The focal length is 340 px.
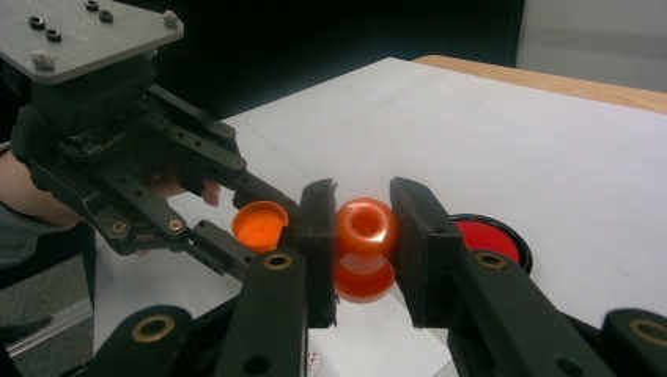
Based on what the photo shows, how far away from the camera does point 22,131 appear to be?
0.149 m

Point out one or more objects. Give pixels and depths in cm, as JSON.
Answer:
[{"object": "disc", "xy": [486, 237], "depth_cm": 22.1}]

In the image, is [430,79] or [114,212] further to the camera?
[430,79]

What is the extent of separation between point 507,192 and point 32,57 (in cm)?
28.9

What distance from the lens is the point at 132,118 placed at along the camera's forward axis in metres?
0.168

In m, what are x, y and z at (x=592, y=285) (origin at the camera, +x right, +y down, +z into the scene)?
(0.148, 0.056, 0.194)

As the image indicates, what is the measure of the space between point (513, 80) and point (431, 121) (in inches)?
7.10

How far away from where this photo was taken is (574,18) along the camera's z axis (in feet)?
4.536

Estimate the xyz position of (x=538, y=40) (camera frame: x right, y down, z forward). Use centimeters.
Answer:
(93.3, -67.2, 153.8)

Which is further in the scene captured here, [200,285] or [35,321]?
[35,321]

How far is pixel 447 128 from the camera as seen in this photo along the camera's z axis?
0.371 metres

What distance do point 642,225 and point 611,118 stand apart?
157mm

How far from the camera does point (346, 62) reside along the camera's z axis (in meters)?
0.850

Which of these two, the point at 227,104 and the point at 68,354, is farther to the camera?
the point at 68,354

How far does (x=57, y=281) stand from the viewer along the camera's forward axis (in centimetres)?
123.1

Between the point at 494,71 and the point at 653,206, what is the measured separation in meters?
0.344

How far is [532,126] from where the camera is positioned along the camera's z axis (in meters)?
0.342

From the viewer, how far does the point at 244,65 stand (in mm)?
694
